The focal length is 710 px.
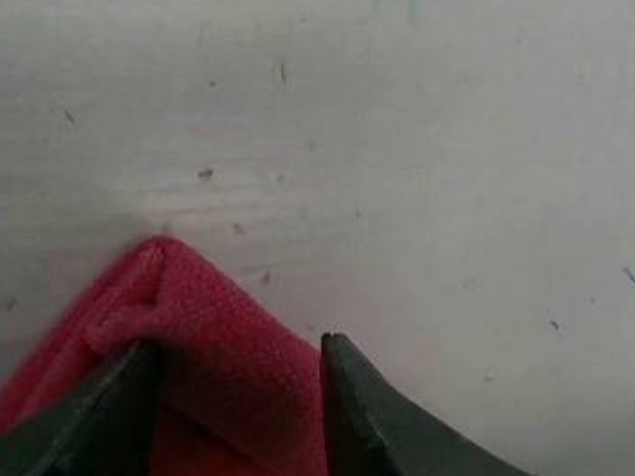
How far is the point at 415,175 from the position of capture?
192 millimetres

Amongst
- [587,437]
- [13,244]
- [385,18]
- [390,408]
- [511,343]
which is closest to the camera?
[390,408]

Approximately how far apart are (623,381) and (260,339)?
17.7cm

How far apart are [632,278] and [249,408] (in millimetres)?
165

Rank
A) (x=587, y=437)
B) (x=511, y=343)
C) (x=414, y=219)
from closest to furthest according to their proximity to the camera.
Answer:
1. (x=414, y=219)
2. (x=511, y=343)
3. (x=587, y=437)

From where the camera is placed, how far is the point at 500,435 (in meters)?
0.242

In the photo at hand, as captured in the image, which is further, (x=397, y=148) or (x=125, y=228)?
(x=397, y=148)

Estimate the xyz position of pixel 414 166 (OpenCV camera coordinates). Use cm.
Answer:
(2.6, -1.9, 19.1)

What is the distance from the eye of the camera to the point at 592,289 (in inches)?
9.82

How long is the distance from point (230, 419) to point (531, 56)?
0.432 feet

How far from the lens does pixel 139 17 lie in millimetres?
141

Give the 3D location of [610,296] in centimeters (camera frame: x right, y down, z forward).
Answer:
(10.4, 2.1, 25.6)

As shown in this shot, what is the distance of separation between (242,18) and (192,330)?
0.226 feet

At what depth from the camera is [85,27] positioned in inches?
5.35

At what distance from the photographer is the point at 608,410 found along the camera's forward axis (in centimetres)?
27.5

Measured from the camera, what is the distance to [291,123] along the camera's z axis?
0.548 feet

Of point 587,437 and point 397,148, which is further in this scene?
point 587,437

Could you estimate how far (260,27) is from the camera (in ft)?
0.514

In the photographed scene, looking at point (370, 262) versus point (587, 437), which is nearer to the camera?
point (370, 262)

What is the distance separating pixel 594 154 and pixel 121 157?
0.156m

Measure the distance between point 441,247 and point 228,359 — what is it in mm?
78

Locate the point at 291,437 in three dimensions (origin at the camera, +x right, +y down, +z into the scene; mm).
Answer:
(-6, 48, 170)

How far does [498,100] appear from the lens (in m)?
0.202
